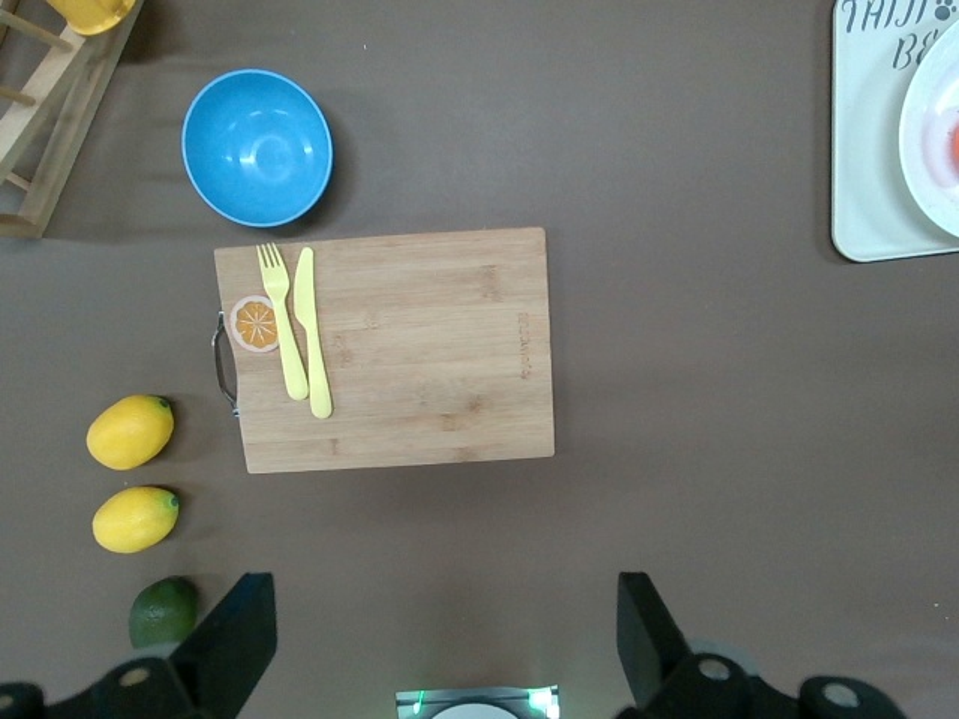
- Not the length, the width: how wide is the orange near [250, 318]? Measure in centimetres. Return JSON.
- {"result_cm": 4.5}
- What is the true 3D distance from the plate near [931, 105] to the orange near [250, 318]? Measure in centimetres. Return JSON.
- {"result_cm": 69.7}
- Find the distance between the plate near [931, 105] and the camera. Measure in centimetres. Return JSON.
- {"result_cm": 55.7}
